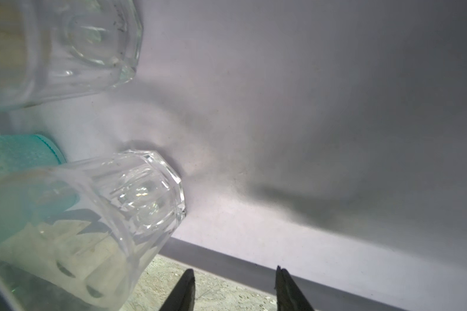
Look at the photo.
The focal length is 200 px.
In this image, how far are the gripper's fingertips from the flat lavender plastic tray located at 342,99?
around 9.3 centimeters
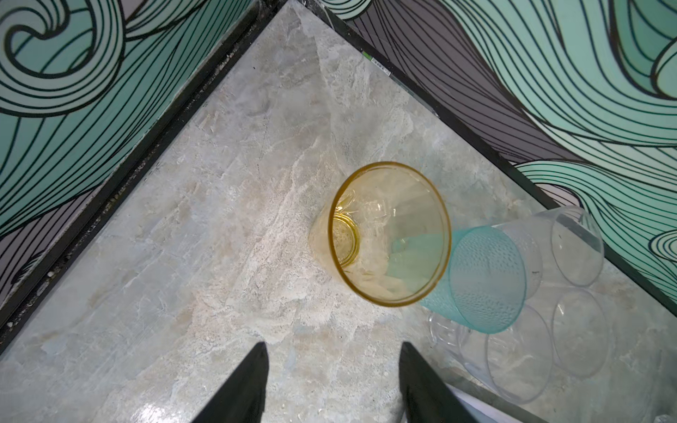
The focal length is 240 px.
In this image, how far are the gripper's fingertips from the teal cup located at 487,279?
around 15.8 centimeters
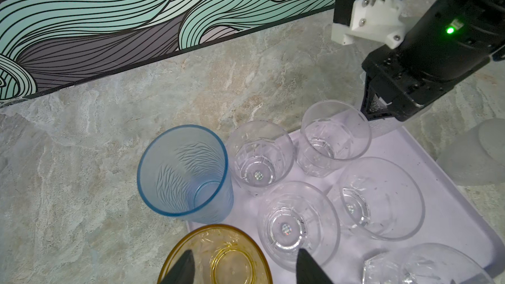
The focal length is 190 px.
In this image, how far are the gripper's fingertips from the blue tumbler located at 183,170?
around 17.1 centimeters
